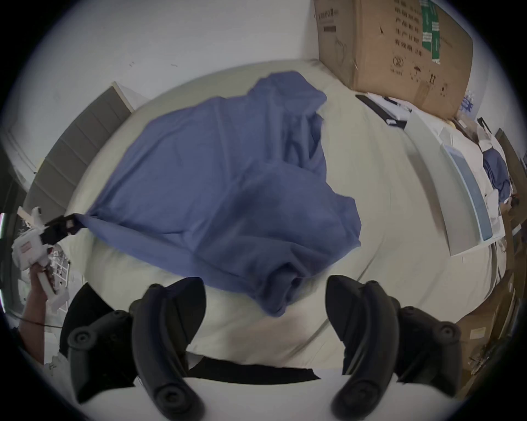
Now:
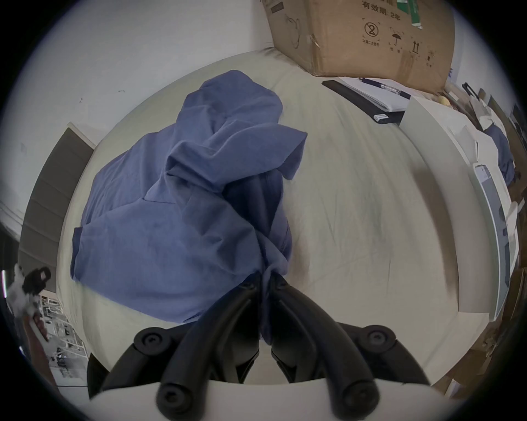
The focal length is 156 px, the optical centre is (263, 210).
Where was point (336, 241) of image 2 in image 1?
[357, 171]
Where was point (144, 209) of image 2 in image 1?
[219, 139]
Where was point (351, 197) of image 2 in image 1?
[366, 154]
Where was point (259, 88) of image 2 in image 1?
[312, 88]
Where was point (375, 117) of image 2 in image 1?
[387, 120]
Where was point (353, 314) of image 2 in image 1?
[369, 212]
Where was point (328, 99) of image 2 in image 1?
[358, 105]
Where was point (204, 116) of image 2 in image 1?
[273, 95]
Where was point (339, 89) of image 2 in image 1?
[366, 101]
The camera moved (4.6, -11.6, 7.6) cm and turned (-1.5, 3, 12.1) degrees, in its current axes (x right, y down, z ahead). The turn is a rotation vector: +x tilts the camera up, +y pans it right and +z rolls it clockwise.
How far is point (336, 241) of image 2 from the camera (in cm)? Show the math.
Match in image 1: (357, 171)
Lens distortion: too large to triangulate
Depth ≈ 12.4 cm
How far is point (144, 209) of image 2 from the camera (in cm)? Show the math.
Match in image 1: (219, 139)
Lens distortion: too large to triangulate
Depth ≈ 17.9 cm
